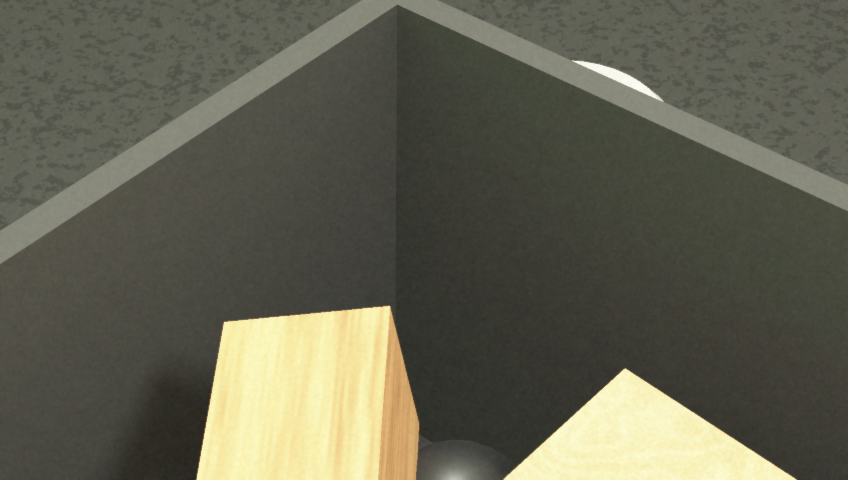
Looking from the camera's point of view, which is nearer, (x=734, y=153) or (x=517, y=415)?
(x=734, y=153)

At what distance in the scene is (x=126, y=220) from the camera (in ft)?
1.31

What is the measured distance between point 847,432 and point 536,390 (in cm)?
10.7

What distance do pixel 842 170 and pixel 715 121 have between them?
0.190 ft

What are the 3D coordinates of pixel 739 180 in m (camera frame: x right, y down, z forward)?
(0.078, -0.015, 0.407)

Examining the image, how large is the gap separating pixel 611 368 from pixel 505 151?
0.235ft

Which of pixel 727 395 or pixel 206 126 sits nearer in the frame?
pixel 206 126

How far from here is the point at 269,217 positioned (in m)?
0.45

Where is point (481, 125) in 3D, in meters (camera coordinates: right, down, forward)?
(0.016, -0.032, 0.458)

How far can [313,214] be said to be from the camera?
46.7 cm

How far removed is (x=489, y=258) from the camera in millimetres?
486

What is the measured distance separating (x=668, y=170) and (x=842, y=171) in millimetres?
278

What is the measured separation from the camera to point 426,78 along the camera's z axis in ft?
1.52

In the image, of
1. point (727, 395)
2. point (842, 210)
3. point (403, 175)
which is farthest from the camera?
point (403, 175)

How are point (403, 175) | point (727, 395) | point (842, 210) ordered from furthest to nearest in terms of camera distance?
point (403, 175) > point (727, 395) > point (842, 210)

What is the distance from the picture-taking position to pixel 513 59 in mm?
437

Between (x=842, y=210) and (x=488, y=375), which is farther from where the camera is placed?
(x=488, y=375)

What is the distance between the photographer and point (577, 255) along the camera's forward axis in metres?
0.46

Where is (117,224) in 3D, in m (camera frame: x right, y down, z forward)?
(-0.074, -0.004, 0.399)

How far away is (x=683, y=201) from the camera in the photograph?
1.389 ft

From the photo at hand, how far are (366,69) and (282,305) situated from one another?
7.3 cm

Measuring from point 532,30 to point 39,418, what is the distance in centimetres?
39.9

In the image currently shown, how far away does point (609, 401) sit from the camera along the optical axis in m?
0.38
